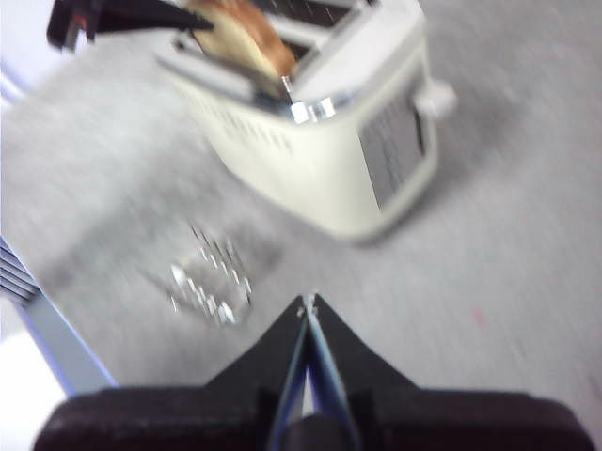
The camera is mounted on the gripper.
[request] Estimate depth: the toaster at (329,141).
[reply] About 31.1 centimetres.
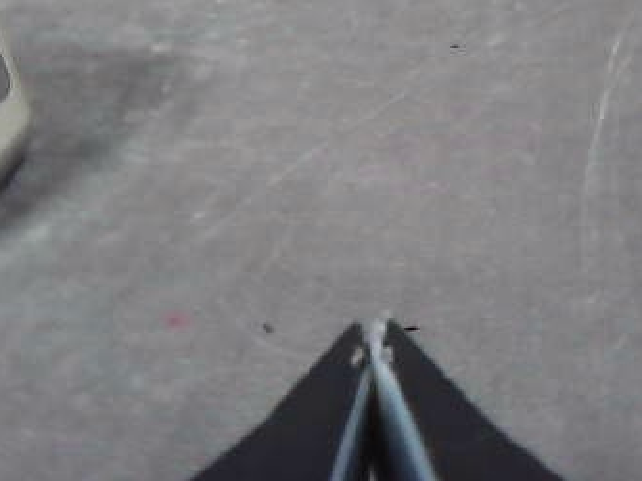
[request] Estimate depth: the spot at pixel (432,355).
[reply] About 30.0 centimetres.
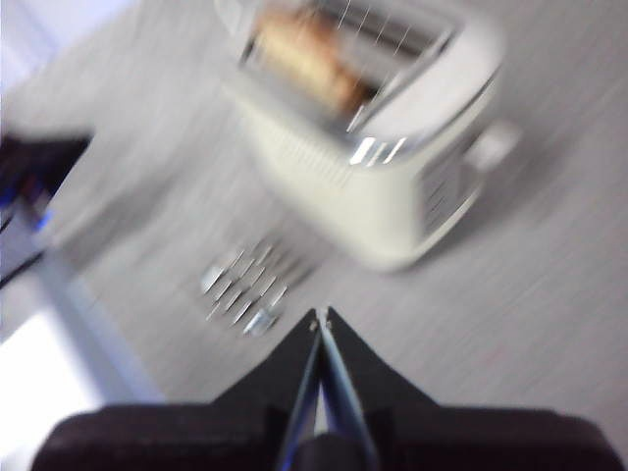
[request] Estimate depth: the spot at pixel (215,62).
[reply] About 75.6 centimetres.
